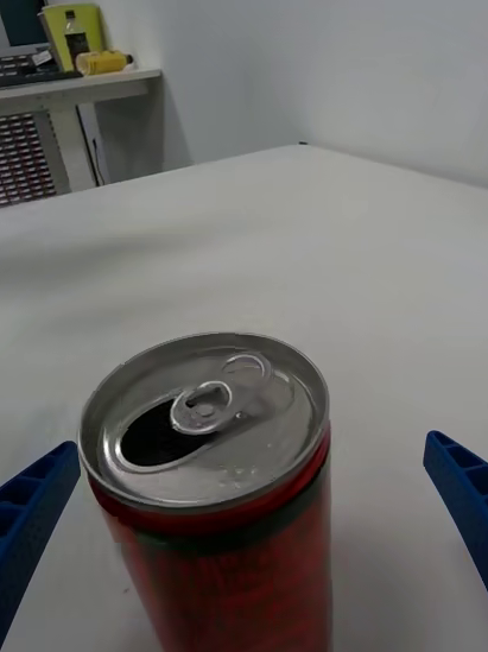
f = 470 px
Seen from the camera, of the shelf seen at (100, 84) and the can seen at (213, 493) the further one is the shelf.
